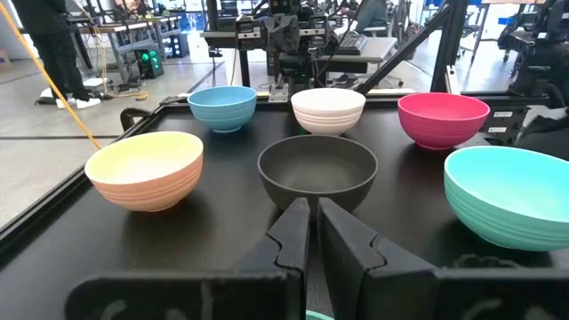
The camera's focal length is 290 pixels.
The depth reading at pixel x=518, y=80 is 734 millimeters.
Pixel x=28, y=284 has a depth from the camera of 298 millimeters.
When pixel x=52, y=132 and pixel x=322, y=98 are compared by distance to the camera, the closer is pixel x=322, y=98.
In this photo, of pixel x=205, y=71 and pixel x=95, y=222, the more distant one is pixel x=205, y=71.
